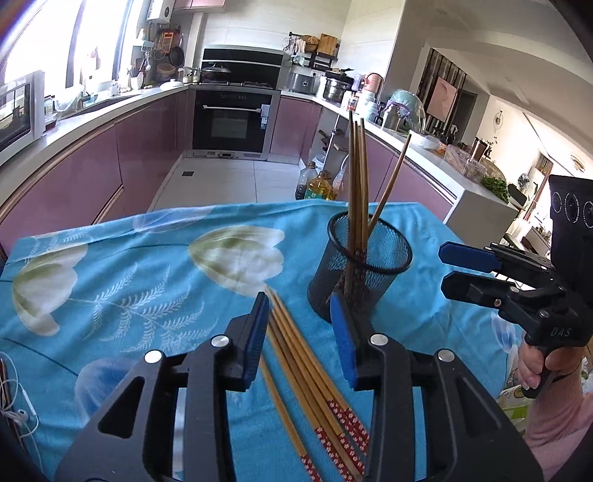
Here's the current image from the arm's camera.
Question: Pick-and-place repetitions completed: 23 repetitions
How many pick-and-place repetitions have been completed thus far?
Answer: 23 repetitions

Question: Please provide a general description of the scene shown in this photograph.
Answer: The photograph shows a table in a kitchen, covered with a blue cloth bearing a floral and leaf pattern. Several chopsticks lie on the cloth, while others stand in a black mesh holder, and black gripper jaws reach in from the foreground. Behind the table are purple cabinets, pale countertops and an oven, and a hand holds another gripper at the right.

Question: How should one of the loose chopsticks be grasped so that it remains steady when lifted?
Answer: Gently, near its middle.

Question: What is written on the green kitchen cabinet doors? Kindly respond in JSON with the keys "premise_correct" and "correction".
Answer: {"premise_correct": false, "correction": "The kitchen cabinet doors are purple rather than green, and no writing is visible on them."}

Question: Out of the desk at (426, 223) and the built-in oven at (234, 122), which one is the farther away?
Answer: Checking the desk at (426, 223) against the built-in oven at (234, 122), the farther from the camera turns out to be the built-in oven.

